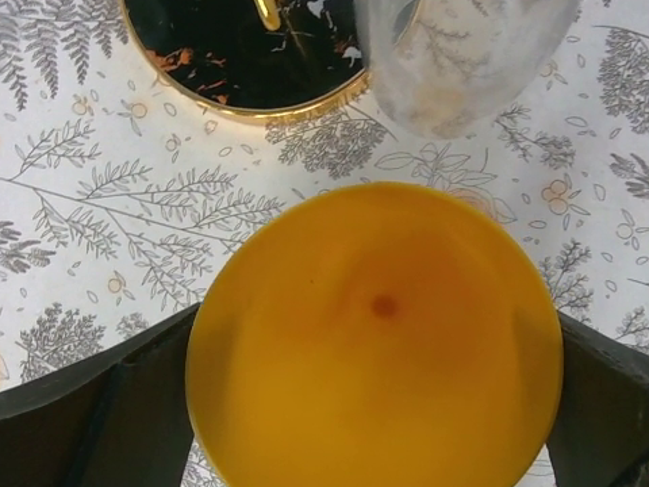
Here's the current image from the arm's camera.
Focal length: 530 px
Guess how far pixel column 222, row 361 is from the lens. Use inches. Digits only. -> 4.8
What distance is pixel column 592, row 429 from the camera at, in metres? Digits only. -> 0.098
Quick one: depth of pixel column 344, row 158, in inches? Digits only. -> 11.1
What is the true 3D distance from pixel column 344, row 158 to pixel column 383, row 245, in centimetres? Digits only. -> 17.0
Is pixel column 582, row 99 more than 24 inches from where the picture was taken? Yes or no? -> no
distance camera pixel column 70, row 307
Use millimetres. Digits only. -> 304
